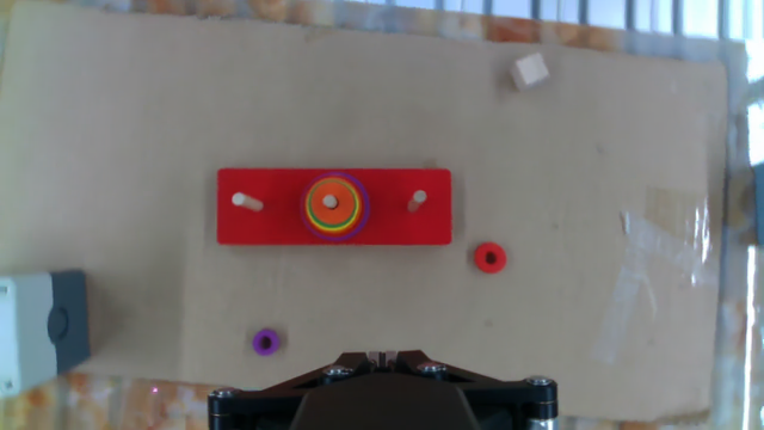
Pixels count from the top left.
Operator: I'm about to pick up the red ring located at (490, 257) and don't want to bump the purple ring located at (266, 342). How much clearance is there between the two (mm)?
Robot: Roughly 163 mm.
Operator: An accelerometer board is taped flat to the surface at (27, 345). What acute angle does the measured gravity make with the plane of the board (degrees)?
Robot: Roughly 4 deg.
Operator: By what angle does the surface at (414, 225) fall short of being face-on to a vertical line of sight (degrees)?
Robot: Roughly 3 deg.
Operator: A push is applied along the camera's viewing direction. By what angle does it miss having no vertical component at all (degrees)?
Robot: Roughly 86 deg.
